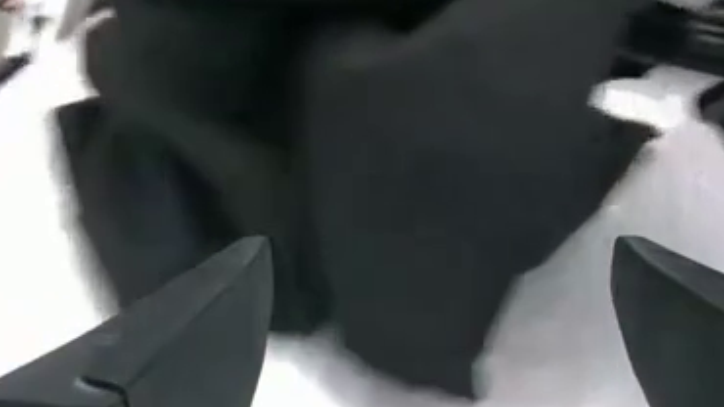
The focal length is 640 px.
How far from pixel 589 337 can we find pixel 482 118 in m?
0.107

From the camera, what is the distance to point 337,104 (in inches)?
5.81

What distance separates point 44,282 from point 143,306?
0.480 feet

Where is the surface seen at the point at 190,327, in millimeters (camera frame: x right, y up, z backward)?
(-19, -14, -74)

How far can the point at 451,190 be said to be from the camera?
5.66 inches

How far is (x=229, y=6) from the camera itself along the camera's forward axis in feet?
0.523

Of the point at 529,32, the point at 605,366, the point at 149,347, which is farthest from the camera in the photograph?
the point at 605,366

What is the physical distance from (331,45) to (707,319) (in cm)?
10.4

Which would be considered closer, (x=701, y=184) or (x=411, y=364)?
(x=411, y=364)

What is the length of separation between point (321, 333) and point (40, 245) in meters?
0.098

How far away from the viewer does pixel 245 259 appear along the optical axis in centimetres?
9.4

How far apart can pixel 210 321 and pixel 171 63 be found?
0.351 feet

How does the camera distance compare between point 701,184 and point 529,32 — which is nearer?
point 529,32

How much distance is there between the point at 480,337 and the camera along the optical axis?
0.160 meters

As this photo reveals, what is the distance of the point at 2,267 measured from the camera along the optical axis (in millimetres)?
206

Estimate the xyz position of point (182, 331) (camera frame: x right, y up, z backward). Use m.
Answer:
(-0.020, -0.014, -0.072)

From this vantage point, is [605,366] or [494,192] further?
[605,366]

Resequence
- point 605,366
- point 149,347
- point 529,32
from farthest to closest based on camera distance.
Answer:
point 605,366 → point 529,32 → point 149,347

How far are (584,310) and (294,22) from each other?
0.137 meters

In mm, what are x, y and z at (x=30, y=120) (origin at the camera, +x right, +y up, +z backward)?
(-130, 33, -250)

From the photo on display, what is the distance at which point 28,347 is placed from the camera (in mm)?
189

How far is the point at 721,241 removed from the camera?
24.0cm

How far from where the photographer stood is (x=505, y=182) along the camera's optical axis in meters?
0.141
